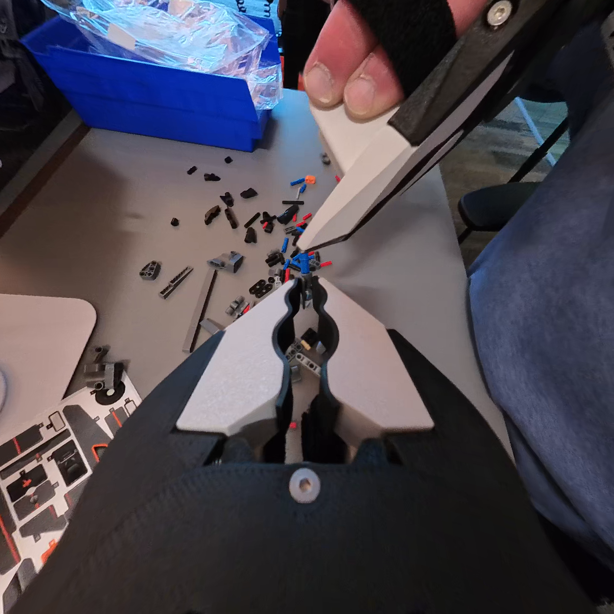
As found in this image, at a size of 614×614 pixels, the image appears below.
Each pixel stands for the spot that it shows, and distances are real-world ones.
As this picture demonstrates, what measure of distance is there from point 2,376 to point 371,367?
1.089ft

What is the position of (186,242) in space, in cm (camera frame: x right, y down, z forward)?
(-15.4, -8.2, 32.8)

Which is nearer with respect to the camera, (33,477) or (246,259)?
(33,477)

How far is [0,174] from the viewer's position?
1.092 ft

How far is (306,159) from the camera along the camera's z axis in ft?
1.405

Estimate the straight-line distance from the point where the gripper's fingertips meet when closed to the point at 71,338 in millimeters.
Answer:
260

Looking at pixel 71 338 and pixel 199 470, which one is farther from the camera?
pixel 71 338

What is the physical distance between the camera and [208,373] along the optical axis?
78 mm

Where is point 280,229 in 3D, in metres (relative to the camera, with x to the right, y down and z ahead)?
(-0.036, -0.106, 0.353)

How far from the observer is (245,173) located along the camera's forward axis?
1.305ft

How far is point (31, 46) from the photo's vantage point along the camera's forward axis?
324mm

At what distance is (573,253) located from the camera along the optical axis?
217 mm

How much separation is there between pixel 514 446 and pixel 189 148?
0.577m

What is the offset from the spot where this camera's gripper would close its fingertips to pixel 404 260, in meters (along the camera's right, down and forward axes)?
(0.133, -0.048, 0.198)

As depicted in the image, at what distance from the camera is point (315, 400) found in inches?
9.97

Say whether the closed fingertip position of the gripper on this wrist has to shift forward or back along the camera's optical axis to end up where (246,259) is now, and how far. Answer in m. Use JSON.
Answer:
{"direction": "forward", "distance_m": 0.173}

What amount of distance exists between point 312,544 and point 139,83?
0.501 metres

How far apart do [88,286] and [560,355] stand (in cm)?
47.3

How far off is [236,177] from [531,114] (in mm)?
3015

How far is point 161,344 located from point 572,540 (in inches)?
18.87

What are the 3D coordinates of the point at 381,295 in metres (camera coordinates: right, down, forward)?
(0.093, -0.014, 0.320)

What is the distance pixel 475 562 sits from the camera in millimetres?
40

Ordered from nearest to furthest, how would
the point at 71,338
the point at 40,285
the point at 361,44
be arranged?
the point at 361,44, the point at 71,338, the point at 40,285

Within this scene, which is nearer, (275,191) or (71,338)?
(71,338)

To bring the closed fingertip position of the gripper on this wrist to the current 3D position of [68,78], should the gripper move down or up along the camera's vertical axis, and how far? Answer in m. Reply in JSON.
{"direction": "up", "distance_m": 0.291}

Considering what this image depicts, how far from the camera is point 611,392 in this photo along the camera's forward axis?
0.196 m

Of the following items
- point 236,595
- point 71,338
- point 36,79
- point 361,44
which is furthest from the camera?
point 36,79
